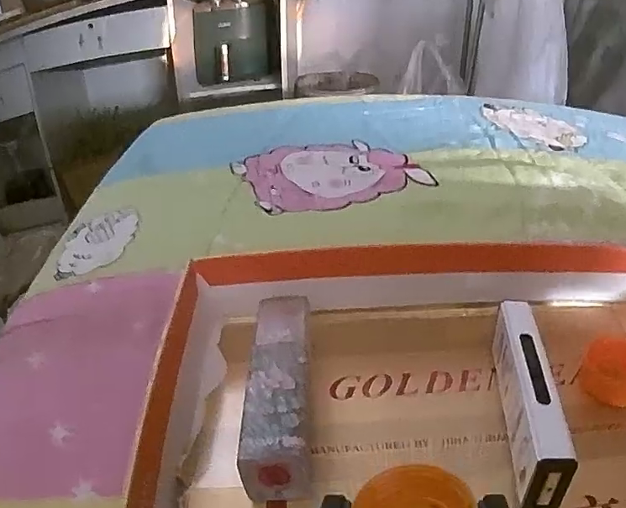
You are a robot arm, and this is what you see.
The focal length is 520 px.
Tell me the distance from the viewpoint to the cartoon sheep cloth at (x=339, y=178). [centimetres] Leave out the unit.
33.1
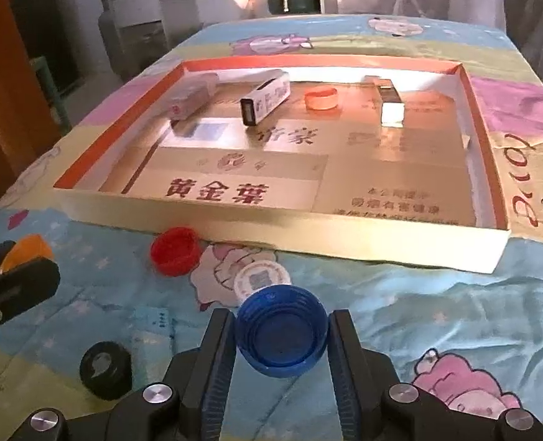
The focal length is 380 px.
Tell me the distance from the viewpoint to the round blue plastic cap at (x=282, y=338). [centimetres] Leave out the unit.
12.2
